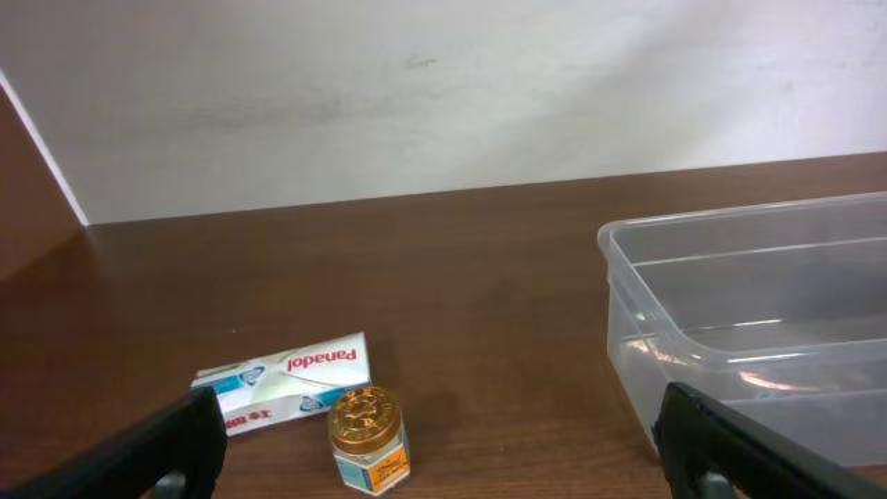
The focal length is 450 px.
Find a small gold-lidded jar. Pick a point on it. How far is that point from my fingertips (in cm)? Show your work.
Where the fingertips would meet: at (441, 409), depth ≈ 9.5 cm
Small gold-lidded jar: at (367, 434), depth ≈ 23.4 cm
Forward = object depth - fingertip depth = 23.4 - 9.5 = 13.9 cm
Right of the fingertips ≈ -4.0 cm
Down from the fingertips ≈ 6.2 cm
Total distance = √(forward² + right² + down²) = √(13.9² + (-4.0)² + 6.2²) = 15.7 cm
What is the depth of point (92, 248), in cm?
59.5
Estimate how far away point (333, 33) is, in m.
0.535
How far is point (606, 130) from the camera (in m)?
0.589
